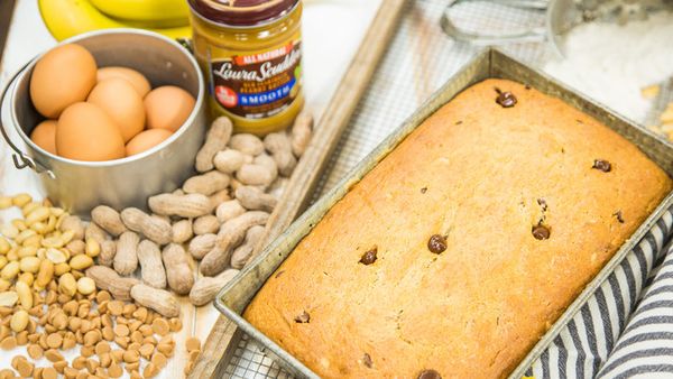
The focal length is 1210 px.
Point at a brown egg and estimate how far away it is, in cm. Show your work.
Pixel: (62, 79)
Endpoints: (37, 110), (85, 49)
Apparent span = sqrt((85 - 37)**2 + (110 - 49)**2) = 78 px
Actual span ~ 5.4 cm
Distance = focal length * actual span / apparent span = 1210 * 5.4 / 78 = 83.8 cm
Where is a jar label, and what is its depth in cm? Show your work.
Pixel: (258, 81)
Endpoints: (214, 95), (301, 67)
Apparent span = sqrt((301 - 214)**2 + (95 - 67)**2) = 91 px
Actual span ~ 6.6 cm
Distance = focal length * actual span / apparent span = 1210 * 6.6 / 91 = 87.8 cm
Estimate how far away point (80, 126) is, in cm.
81.2
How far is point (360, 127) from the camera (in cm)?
93.9
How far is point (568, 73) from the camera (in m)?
0.956
